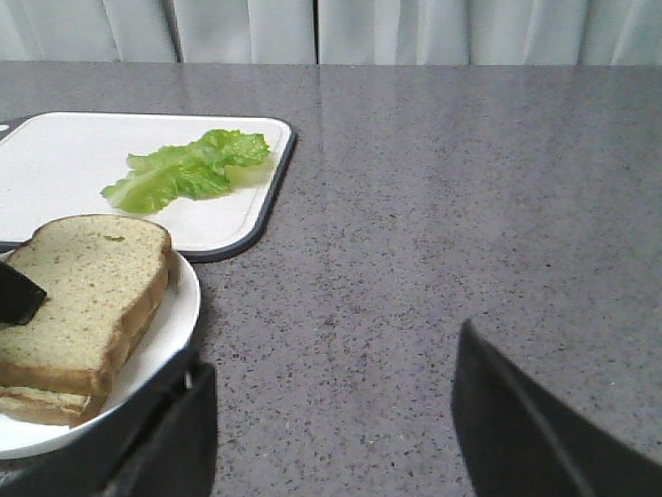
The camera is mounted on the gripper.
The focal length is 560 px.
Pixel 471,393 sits 103 mm from the camera.
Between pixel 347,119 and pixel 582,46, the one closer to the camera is pixel 347,119.
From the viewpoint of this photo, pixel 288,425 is 314 mm away.
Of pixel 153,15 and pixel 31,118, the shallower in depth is pixel 31,118.
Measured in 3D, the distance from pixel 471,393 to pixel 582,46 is 756 mm.
